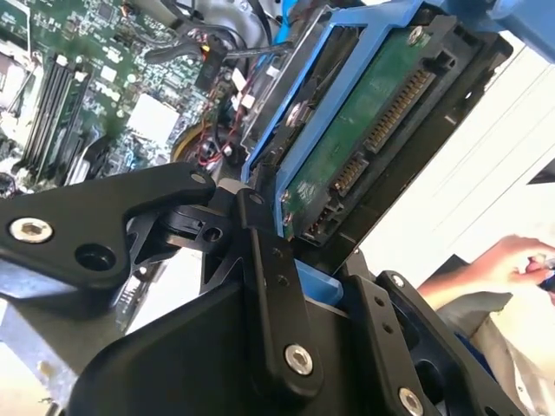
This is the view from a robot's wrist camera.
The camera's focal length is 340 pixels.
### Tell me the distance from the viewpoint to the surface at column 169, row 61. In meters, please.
About 0.359 meters

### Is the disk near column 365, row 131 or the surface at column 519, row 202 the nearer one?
The disk near column 365, row 131

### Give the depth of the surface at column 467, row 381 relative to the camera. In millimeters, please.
About 83 millimeters

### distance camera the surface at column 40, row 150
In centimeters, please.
About 39.5 centimeters

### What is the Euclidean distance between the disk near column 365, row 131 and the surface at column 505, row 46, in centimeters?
About 3.8 centimeters

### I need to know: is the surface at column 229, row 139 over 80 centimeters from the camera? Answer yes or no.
No

